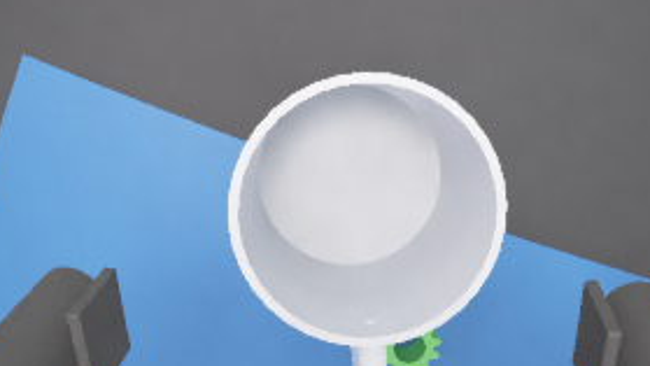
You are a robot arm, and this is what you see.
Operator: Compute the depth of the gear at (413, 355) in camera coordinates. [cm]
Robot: Close to 30.3 cm.
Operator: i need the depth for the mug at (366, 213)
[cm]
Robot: Depth: 30.2 cm.
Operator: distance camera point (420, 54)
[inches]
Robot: Depth: 11.7 in.
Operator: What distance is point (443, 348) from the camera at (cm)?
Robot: I'd estimate 31.6 cm.
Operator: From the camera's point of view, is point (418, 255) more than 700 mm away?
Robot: No.
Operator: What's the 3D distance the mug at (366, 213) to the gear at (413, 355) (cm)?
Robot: The distance is about 6.8 cm.
